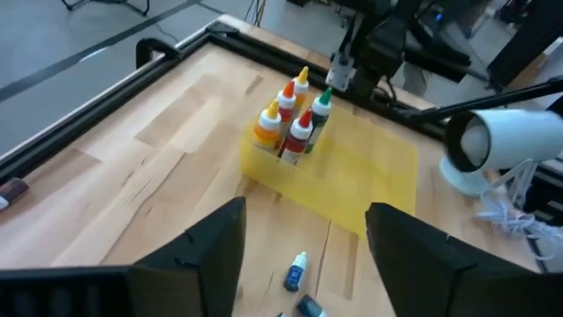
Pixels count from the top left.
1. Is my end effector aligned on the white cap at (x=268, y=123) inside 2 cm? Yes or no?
no
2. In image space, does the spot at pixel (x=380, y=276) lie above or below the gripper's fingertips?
below
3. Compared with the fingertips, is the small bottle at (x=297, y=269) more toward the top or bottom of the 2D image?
bottom
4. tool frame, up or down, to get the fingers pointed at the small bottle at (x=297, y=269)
down
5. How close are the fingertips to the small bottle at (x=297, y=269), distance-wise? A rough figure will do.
24 cm
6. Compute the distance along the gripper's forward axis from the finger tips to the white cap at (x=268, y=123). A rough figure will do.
26 cm
